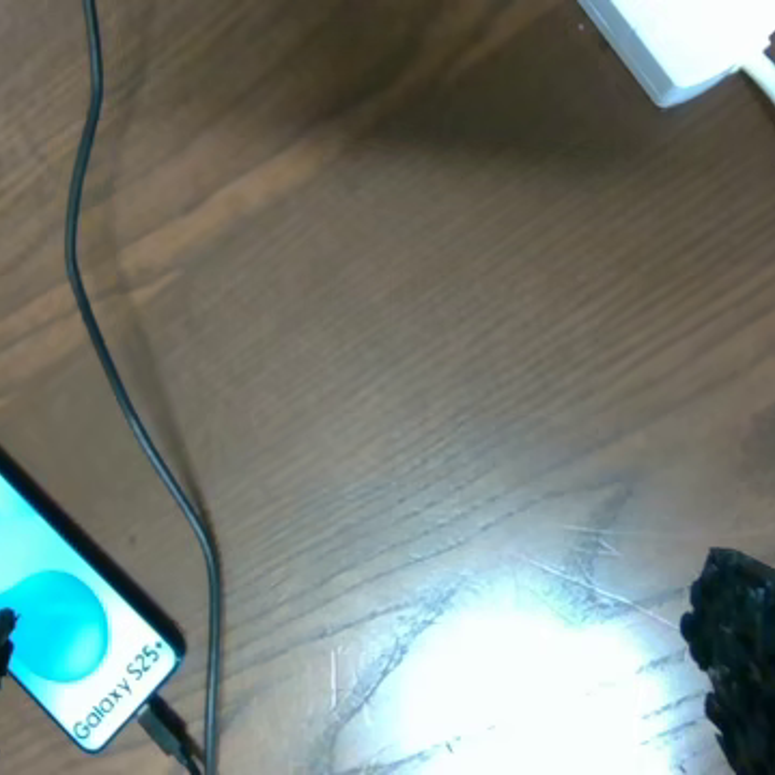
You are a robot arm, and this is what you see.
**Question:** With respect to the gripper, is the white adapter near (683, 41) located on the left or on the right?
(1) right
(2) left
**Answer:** 1

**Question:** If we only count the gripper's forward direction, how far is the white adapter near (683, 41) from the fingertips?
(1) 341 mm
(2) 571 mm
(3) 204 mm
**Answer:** 3

